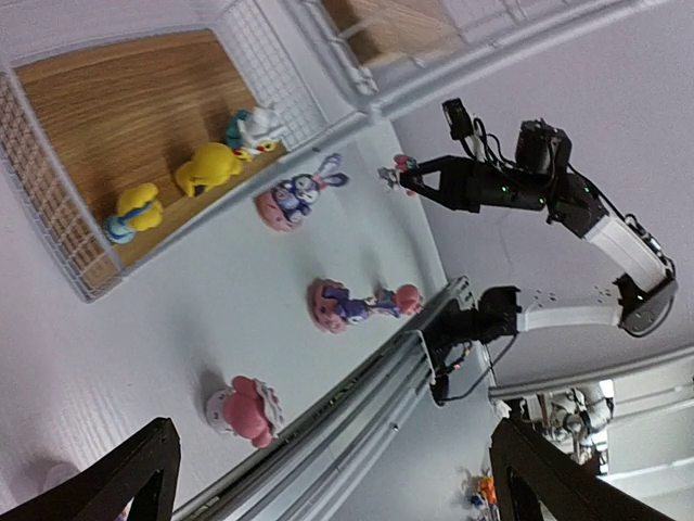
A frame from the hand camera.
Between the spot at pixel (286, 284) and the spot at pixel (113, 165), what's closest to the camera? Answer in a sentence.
The spot at pixel (113, 165) is closer.

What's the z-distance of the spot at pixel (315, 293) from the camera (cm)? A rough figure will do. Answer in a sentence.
Its depth is about 43 cm.

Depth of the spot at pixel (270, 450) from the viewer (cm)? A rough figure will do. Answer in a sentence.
The camera is 31 cm from the spot at pixel (270, 450).

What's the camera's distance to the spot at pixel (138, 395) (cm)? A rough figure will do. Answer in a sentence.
Its depth is about 23 cm.

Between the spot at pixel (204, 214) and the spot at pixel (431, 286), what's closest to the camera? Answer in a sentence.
The spot at pixel (204, 214) is the nearer one.

